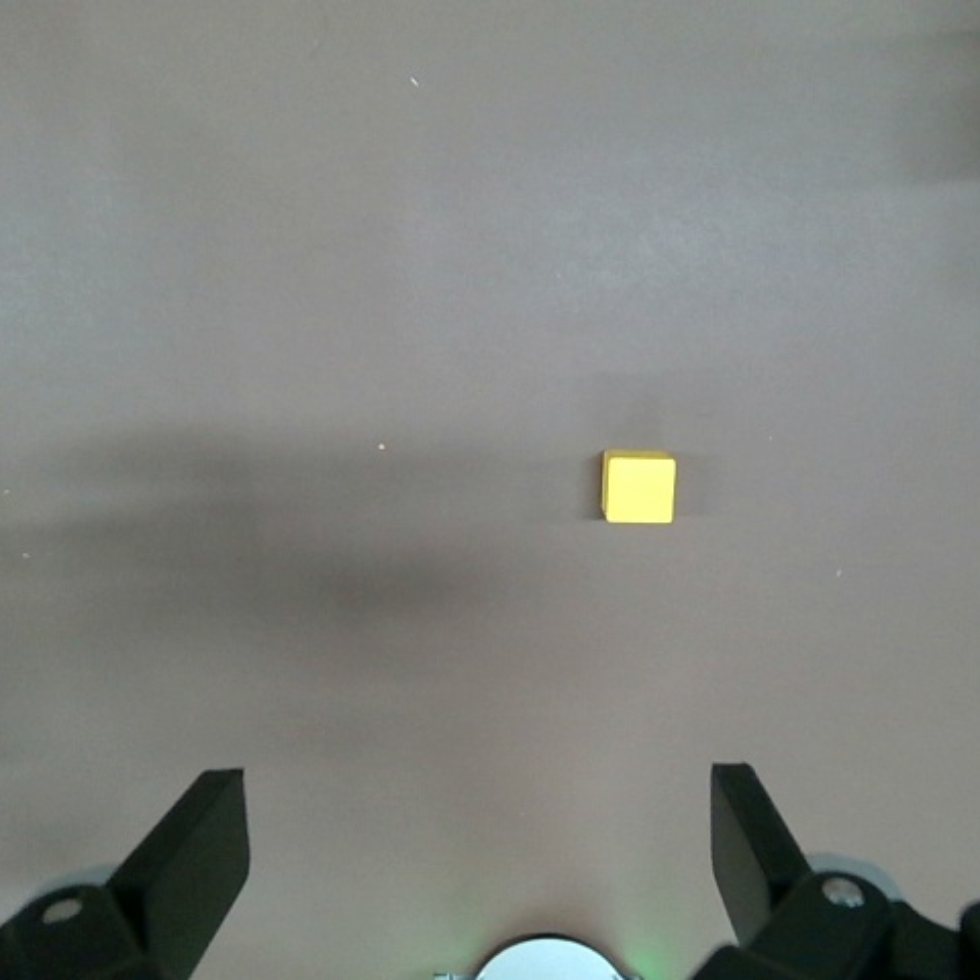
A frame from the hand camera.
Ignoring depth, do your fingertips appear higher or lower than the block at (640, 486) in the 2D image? The fingertips are lower in the 2D image.
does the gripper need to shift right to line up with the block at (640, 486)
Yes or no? yes
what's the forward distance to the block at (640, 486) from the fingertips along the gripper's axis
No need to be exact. 43 centimetres ahead.
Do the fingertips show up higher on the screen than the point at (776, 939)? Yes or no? Yes.
